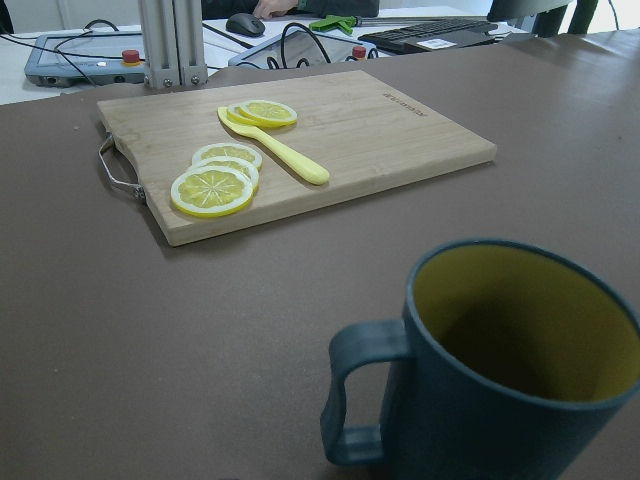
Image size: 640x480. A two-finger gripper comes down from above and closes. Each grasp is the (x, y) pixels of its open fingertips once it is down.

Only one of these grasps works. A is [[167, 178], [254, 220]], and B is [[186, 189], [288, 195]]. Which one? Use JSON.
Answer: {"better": "A", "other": "finger_hits_object"}

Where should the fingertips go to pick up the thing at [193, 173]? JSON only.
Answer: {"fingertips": [[164, 183], [270, 195]]}

